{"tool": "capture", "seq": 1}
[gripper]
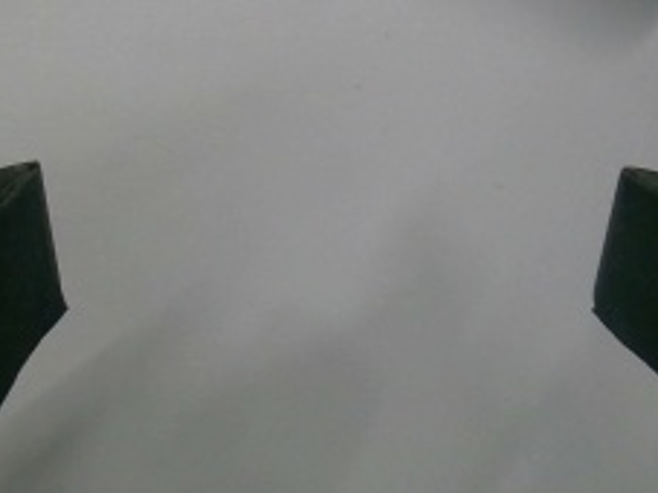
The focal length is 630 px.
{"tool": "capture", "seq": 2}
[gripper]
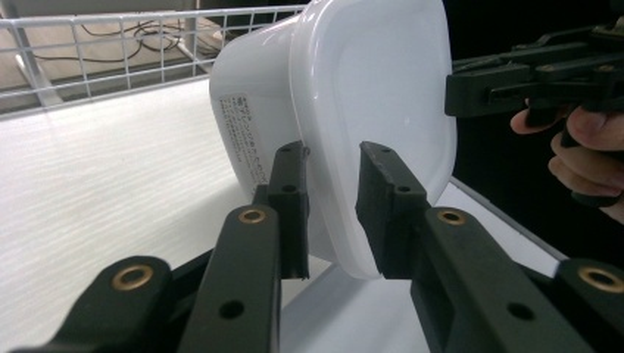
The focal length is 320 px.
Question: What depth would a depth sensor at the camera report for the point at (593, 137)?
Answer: 0.174 metres

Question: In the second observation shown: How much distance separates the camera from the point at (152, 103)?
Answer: 0.515 metres

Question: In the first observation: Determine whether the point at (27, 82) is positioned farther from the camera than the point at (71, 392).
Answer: yes

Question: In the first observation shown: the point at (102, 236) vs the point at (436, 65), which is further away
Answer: the point at (436, 65)

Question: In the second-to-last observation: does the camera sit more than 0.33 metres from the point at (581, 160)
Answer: no

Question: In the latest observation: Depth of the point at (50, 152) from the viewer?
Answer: 0.403 metres

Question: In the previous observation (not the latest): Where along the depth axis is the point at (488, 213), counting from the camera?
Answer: 0.157 metres

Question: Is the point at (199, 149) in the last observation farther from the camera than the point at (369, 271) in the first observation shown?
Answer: yes

